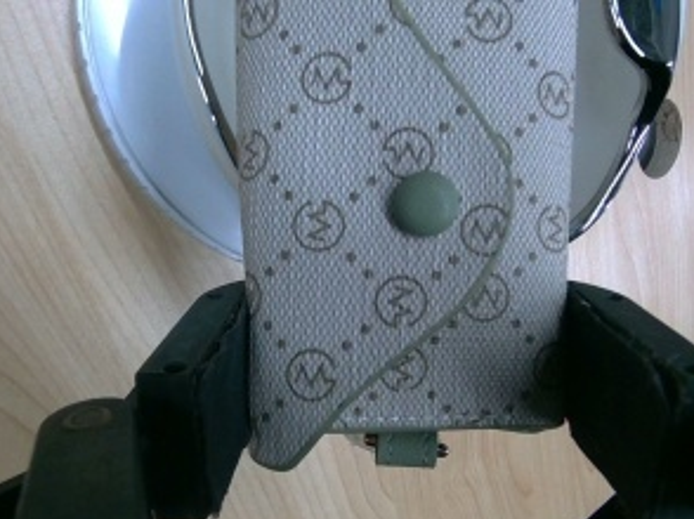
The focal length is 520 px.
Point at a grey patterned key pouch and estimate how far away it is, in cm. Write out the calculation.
Location: (407, 225)
Opposite edges: (244, 234), (565, 234)
Span in the image = 565 - 244 = 321 px
Real span: about 5.2 cm
Distance = focal length * real span / span in the image = 520 * 5.2 / 321 = 8.4 cm
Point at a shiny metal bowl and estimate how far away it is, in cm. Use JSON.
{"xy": [156, 178], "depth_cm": 16.7}
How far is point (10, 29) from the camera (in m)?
0.15
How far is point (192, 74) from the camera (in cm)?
11.7
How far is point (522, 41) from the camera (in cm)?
8.0
